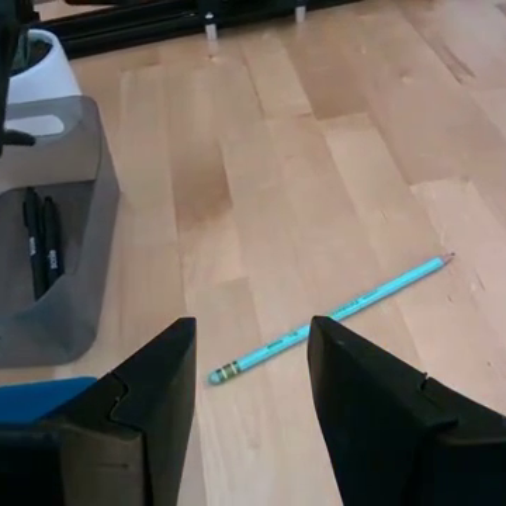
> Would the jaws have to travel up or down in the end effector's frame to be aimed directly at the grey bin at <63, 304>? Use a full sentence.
For pointing at the grey bin at <63, 304>, the required vertical shift in the gripper frame is down.
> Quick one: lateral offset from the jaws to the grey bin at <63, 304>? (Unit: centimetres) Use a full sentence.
Centering the tool tip on the grey bin at <63, 304> calls for a sideways translation of 9.6 cm to the left.
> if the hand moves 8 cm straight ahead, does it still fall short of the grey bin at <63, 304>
Yes.
